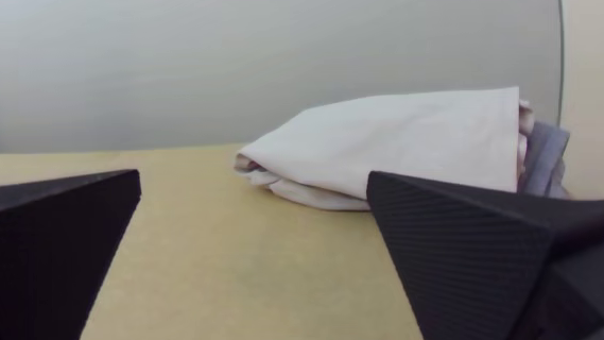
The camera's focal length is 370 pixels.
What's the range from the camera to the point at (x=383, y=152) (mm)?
~340 millimetres

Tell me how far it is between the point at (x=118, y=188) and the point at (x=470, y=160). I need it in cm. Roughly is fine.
~27 centimetres

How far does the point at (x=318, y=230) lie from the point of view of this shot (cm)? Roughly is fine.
~35 centimetres

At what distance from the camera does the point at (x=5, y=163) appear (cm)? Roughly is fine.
~55 centimetres

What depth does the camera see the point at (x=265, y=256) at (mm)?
~318 millimetres

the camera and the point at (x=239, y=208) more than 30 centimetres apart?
yes

